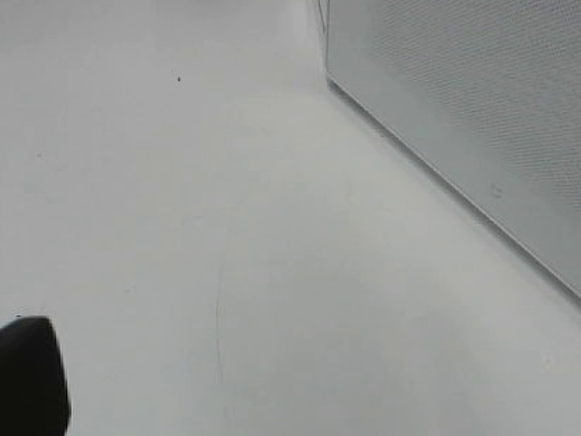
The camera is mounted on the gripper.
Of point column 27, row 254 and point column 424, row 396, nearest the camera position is point column 424, row 396.
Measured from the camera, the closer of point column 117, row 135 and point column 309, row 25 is point column 117, row 135.
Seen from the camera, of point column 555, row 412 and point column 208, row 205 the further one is point column 208, row 205.
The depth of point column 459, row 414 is 14.4 inches.
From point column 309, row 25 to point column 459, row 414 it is 14.7 inches.
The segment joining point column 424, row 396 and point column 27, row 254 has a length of 10.2 inches.
